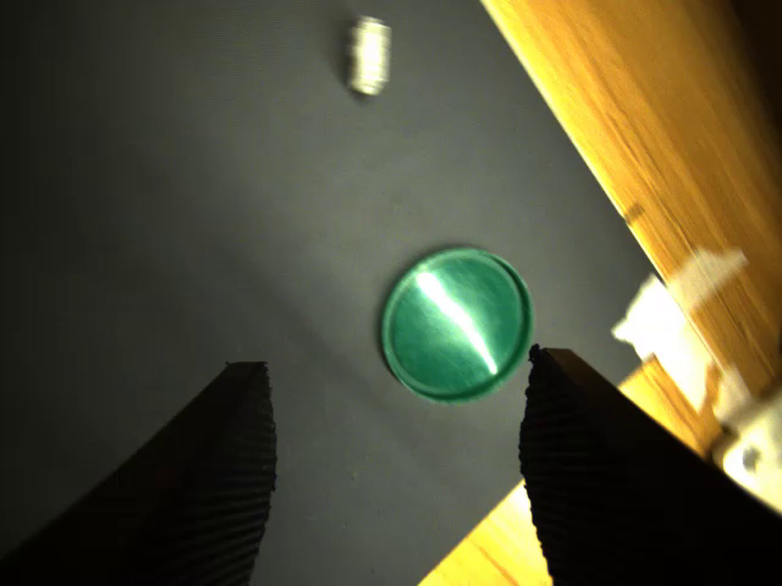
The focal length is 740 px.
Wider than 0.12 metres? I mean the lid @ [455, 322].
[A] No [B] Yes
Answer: [A]
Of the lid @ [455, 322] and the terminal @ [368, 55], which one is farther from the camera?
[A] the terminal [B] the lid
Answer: [B]
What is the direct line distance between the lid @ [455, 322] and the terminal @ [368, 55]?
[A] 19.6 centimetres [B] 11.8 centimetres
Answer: [B]
